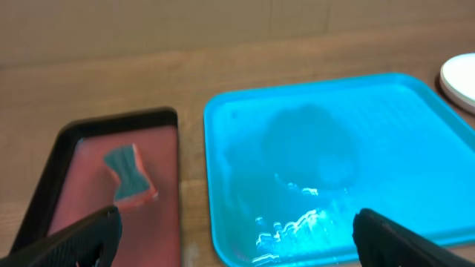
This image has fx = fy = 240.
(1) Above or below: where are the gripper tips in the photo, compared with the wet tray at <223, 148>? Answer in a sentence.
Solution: In the photo, the gripper tips are below the wet tray at <223, 148>.
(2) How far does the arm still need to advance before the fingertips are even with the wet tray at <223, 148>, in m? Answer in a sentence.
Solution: The approach-axis offset between the TCP and the wet tray at <223, 148> is 0.262m.
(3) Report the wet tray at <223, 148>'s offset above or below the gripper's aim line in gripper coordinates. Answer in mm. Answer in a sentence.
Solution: In the gripper's frame, the vertical correction needed to align with the wet tray at <223, 148> is 117mm down.
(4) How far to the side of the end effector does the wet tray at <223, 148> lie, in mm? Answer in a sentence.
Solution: The sideways correction needed to align the end effector with the wet tray at <223, 148> is 24mm left.
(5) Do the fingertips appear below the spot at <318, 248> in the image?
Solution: No.
